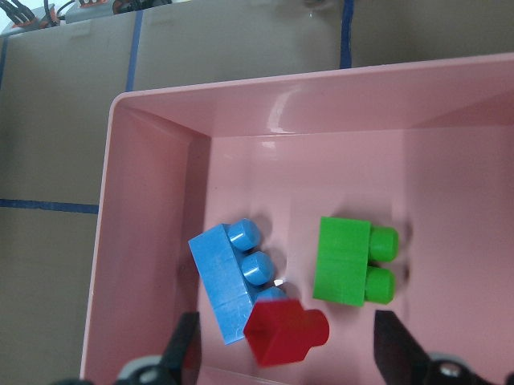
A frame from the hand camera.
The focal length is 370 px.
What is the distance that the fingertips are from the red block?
Approx. 90 mm.
